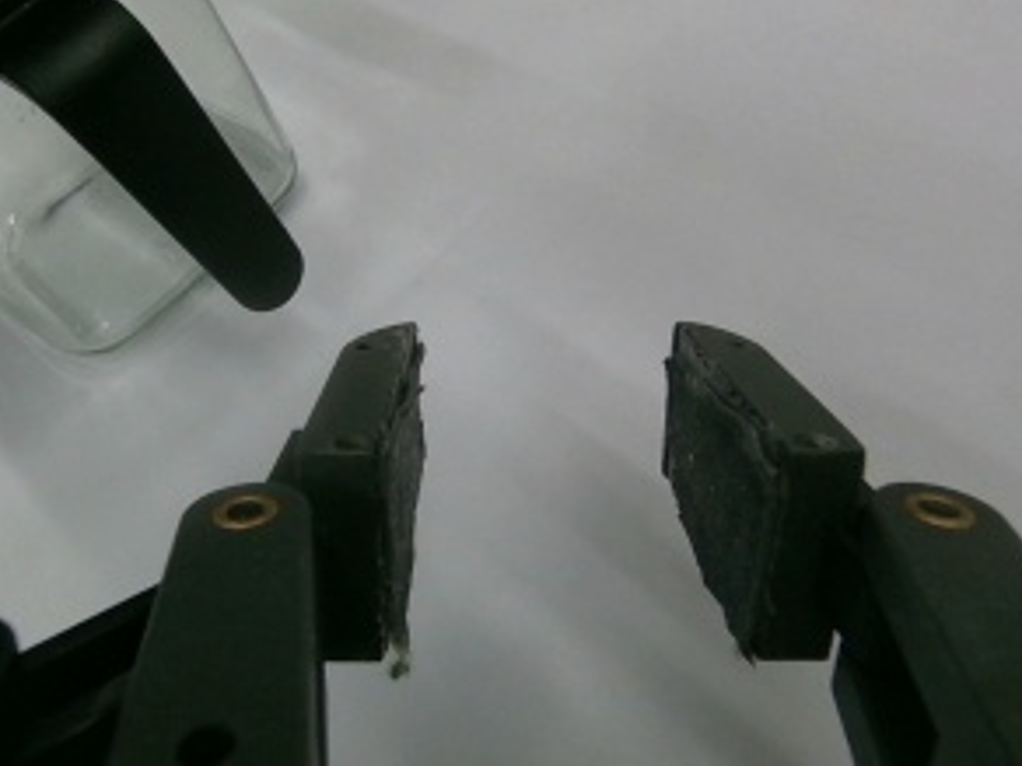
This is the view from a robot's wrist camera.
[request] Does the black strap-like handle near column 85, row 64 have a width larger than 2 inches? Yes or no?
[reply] No
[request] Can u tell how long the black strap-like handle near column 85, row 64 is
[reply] Approx. 2.2 inches
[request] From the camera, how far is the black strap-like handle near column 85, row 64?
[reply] Approx. 4.0 inches
